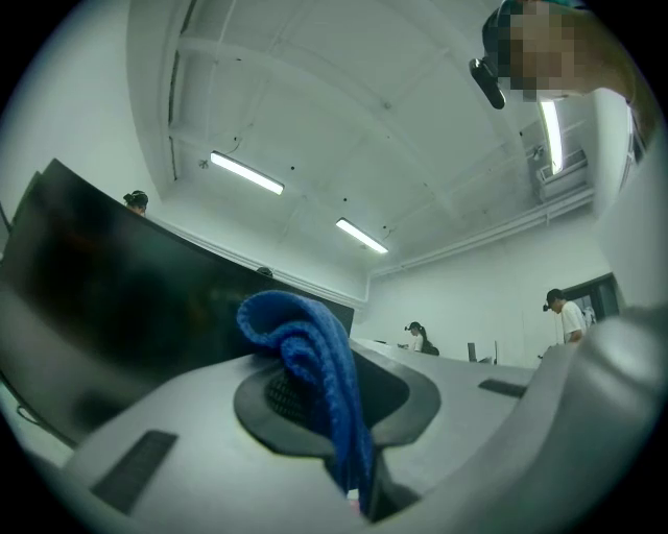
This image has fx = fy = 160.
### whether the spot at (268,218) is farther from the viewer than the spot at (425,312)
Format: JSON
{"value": true}

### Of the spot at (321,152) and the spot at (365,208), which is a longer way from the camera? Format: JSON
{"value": "spot at (365,208)"}

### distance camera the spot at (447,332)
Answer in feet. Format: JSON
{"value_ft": 7.6}

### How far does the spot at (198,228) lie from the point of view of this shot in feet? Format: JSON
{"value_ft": 8.3}

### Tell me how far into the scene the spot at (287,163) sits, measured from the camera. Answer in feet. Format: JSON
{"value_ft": 7.4}

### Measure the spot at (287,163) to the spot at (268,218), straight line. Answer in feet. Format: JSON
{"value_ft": 4.6}

